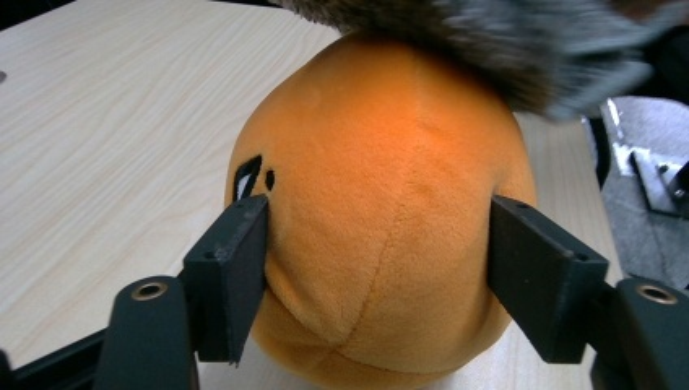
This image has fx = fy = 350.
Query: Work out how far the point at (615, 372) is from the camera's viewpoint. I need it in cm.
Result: 6.2 cm
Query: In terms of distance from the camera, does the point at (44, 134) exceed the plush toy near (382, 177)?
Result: yes
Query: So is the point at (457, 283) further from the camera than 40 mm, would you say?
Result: yes
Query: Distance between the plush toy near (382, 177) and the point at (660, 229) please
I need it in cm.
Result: 132.4 cm
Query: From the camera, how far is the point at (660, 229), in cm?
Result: 102.6 cm
